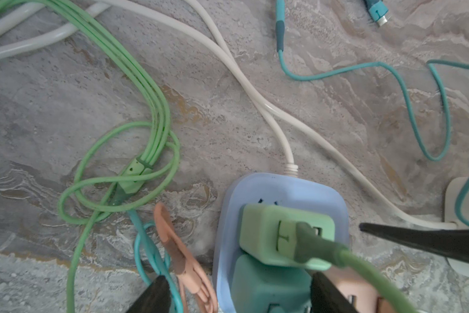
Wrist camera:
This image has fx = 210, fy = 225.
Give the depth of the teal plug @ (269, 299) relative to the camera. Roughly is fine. about 9 centimeters
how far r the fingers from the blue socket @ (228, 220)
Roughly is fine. about 4 centimeters
